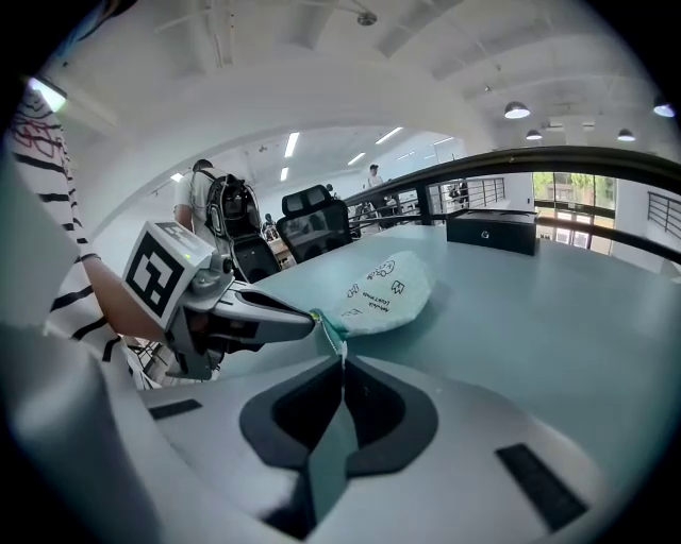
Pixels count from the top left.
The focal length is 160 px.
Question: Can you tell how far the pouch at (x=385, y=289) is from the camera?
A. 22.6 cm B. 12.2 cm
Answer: A

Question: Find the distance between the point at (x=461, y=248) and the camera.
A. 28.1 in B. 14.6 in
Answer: B

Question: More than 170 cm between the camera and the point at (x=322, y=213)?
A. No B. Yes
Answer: A

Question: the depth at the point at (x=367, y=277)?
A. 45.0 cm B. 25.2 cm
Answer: B

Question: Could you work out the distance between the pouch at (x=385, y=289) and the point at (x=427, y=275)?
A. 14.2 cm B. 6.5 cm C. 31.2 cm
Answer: B

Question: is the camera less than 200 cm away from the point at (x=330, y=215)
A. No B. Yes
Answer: B

